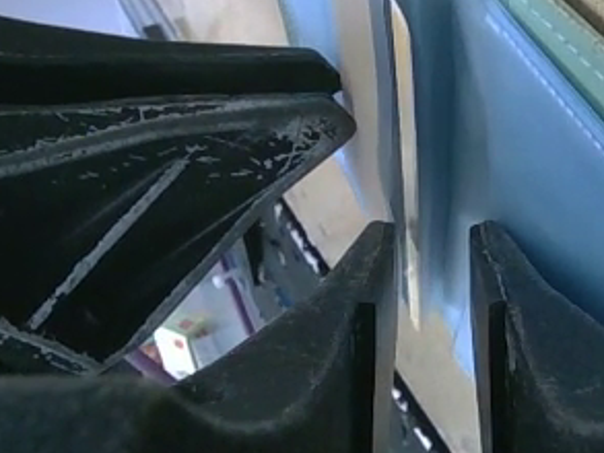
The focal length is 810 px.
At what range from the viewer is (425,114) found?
0.142 metres

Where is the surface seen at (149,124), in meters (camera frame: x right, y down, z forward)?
(-0.030, -0.021, 0.167)

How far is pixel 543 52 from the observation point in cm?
10.6

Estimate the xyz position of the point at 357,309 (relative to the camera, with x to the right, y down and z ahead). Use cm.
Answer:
(0.7, 1.0, 10.1)

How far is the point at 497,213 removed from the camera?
0.137 metres

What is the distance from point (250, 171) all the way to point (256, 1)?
11.2cm

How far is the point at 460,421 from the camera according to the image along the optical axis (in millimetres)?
219

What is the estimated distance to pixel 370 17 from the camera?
148mm

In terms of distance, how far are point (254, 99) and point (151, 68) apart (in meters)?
0.025

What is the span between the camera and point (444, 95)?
140 mm

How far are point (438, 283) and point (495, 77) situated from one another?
0.223 feet

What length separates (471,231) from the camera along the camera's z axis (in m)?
0.141

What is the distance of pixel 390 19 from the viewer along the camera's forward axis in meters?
0.137

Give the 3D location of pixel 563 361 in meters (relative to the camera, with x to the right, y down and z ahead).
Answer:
(0.027, 0.014, 0.081)

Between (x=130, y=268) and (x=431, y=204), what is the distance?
0.072m

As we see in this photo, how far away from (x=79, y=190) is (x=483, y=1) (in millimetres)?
95

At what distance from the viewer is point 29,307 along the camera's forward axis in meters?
0.181

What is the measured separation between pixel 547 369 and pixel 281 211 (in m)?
0.269
